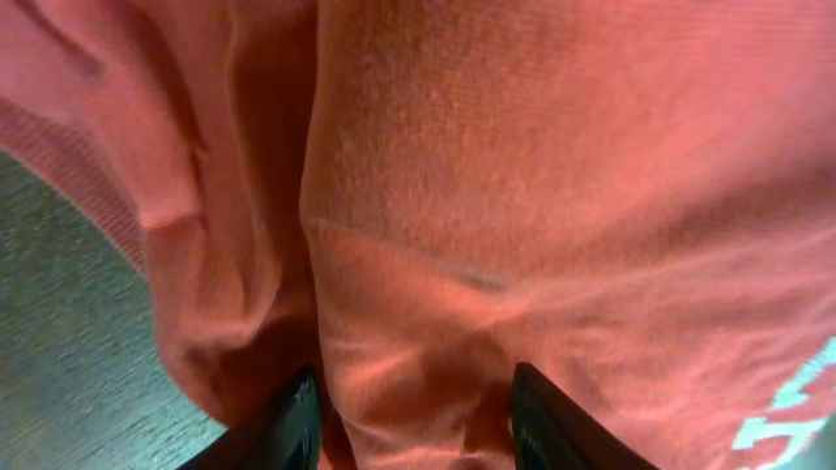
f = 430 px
Measure the gap from the fingertips to the cloth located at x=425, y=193. (Unit: mm)
=> 52
